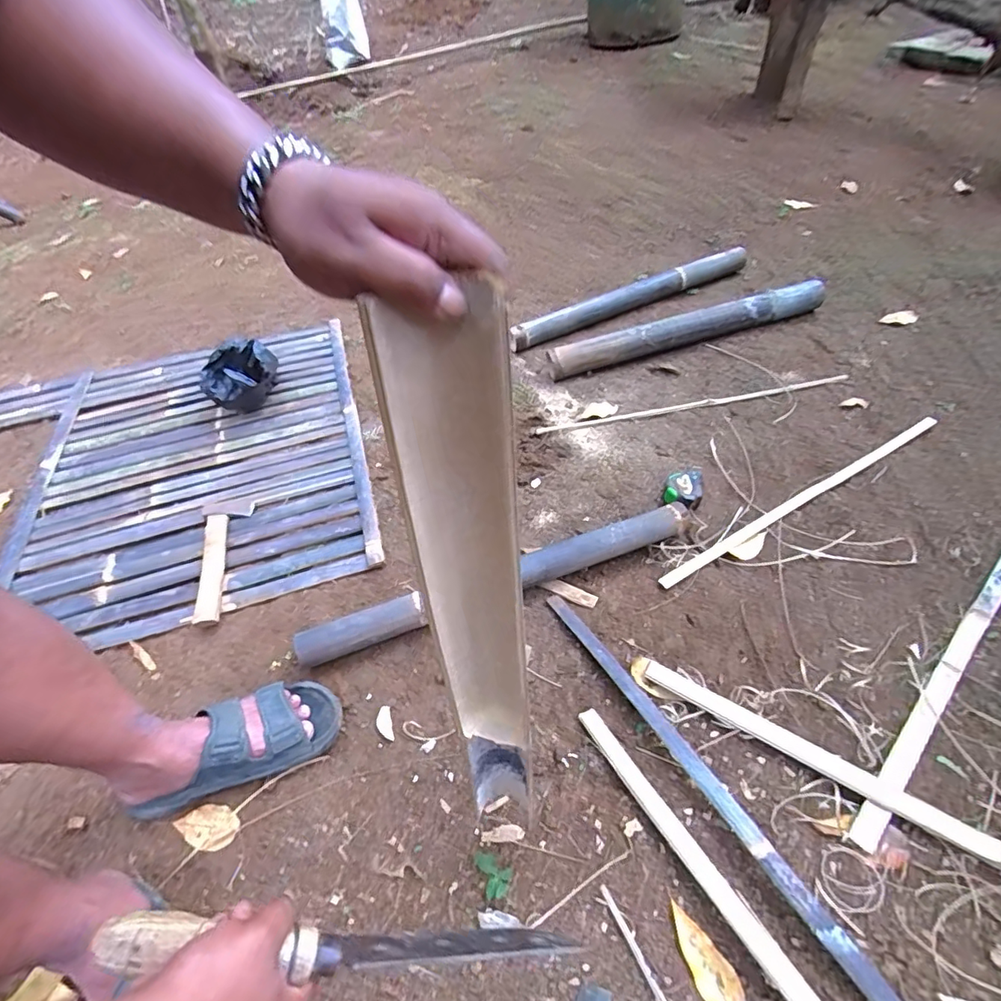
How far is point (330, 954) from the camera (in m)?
0.387
